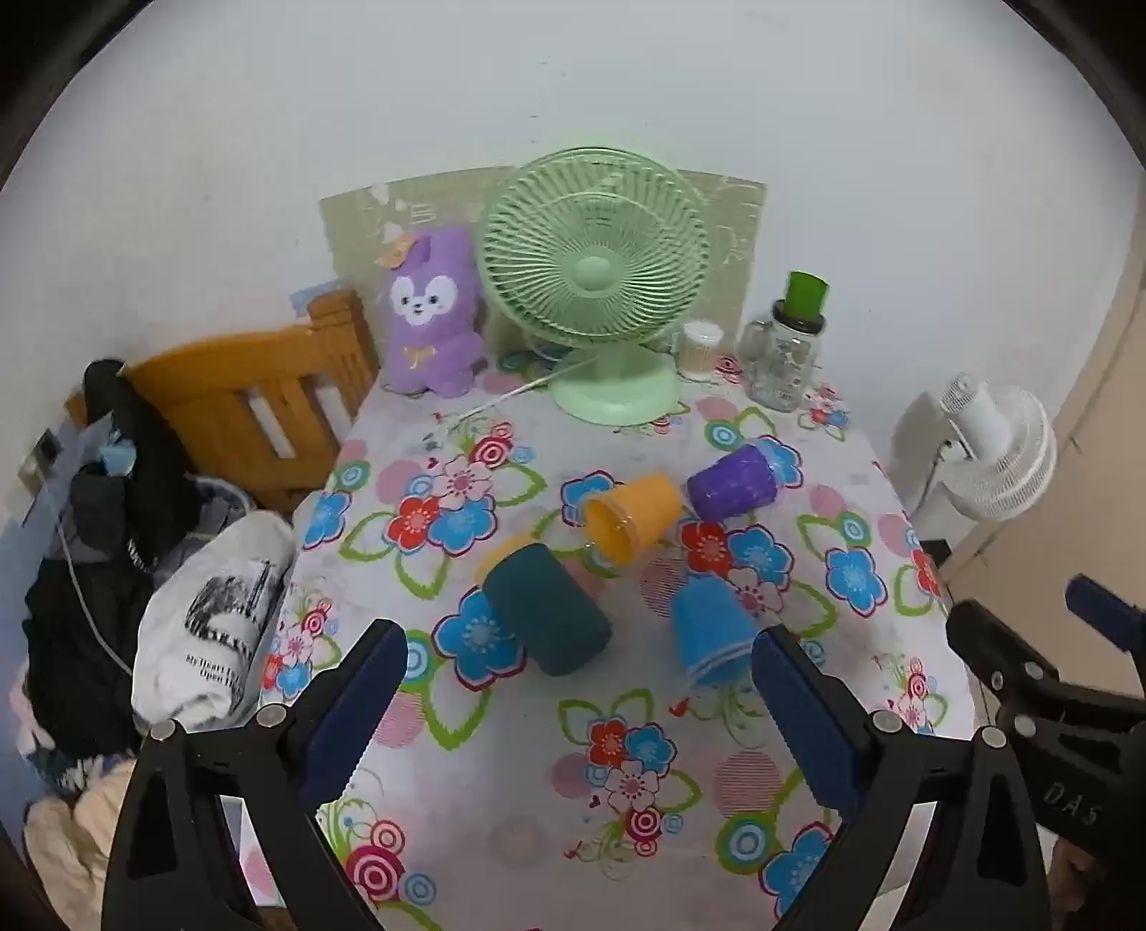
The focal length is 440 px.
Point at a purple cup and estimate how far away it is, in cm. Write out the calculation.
Pixel: (734, 486)
Edge pixels: (721, 458), (741, 513)
Size in the image = sqrt((741 - 721)^2 + (513 - 458)^2) = 59 px
Real size: about 5.8 cm
Depth = focal length * real size / size in the image = 440 * 5.8 / 59 = 43.3 cm
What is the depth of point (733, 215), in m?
0.49
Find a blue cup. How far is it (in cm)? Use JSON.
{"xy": [714, 628], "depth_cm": 31.0}
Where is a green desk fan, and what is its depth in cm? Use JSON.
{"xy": [594, 243], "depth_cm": 33.0}
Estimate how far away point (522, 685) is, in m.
0.34
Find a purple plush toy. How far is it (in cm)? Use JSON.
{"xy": [431, 292], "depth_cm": 49.3}
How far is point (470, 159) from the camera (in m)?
0.42
